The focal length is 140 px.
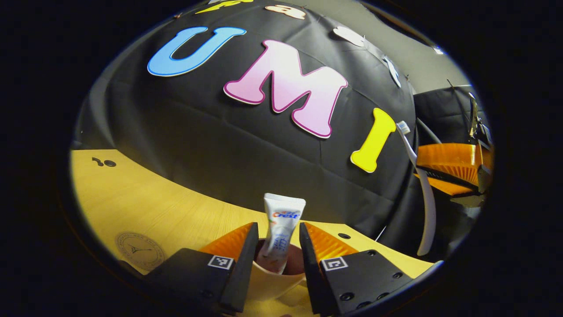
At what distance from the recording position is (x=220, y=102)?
33.2 centimetres

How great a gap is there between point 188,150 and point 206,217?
0.224 m

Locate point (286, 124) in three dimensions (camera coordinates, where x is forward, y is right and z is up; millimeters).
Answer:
(393, 15, 123)

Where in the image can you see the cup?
(275, 281)

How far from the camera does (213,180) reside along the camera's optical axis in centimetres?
39.9

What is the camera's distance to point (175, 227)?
0.186 meters

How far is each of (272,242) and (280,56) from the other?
0.519 metres

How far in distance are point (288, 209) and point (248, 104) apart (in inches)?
13.28

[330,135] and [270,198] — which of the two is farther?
[330,135]

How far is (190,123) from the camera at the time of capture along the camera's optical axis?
1.083 feet

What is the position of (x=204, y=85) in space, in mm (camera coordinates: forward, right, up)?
(302, -219, 250)

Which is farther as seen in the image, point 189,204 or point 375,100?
point 375,100

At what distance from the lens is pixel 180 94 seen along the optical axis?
0.290 m

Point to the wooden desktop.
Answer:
(145, 207)

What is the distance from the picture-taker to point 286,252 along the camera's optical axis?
12.1 centimetres

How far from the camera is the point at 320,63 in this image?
372mm

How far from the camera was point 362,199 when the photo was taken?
557mm

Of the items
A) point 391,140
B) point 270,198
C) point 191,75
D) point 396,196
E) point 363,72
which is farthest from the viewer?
point 396,196

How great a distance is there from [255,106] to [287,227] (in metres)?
0.349
